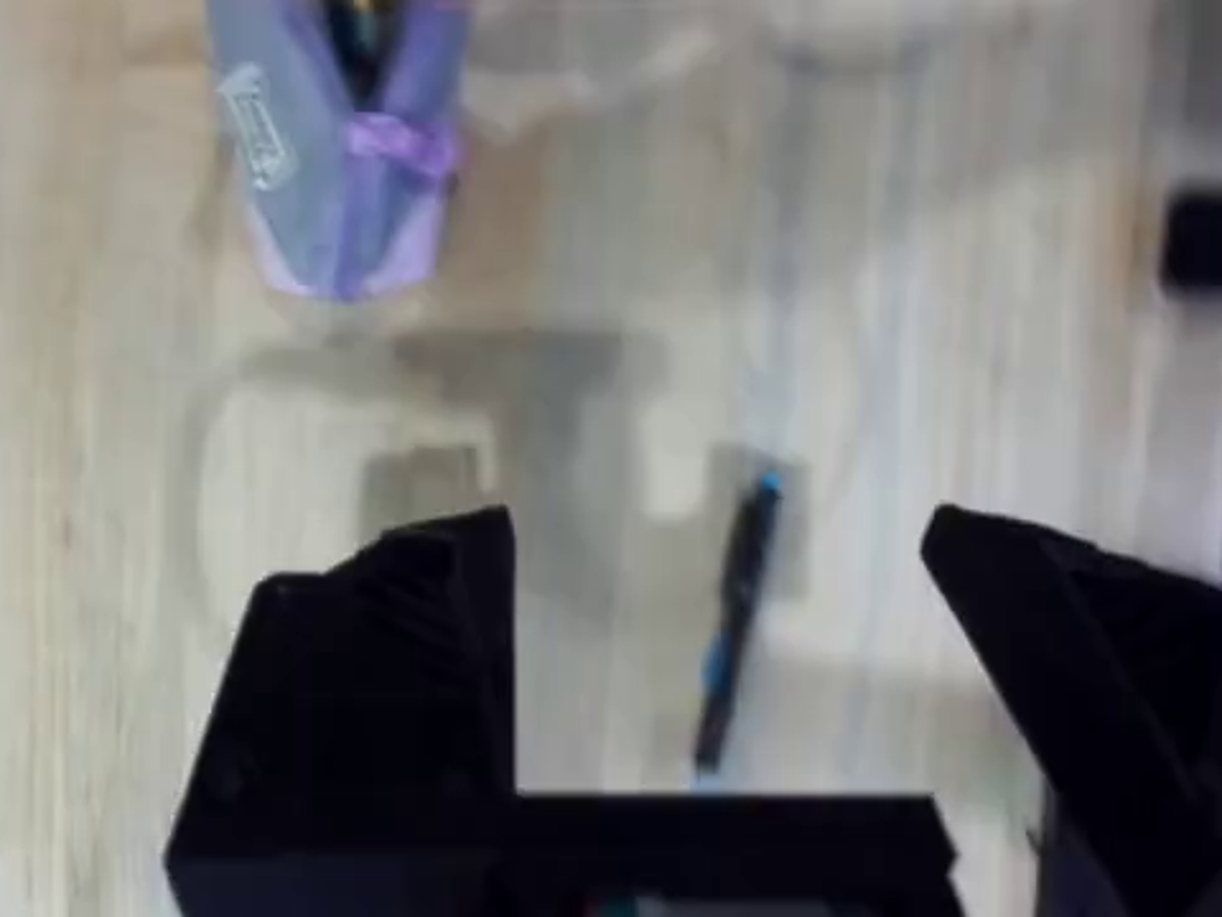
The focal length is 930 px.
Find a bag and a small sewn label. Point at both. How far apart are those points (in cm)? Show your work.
Bag: at (350, 161), depth ≈ 31.2 cm
Small sewn label: at (271, 156), depth ≈ 33.6 cm
Gap in the image plane ≈ 3.4 cm
Depth gap = 33.6 − 31.2 = 2.4 cm
Distance = √(gap in the image plane² + depth gap²) = √(3.4² + 2.4²) = 4.2 cm
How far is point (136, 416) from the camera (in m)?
0.40
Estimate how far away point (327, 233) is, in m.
0.33
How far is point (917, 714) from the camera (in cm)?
41.2
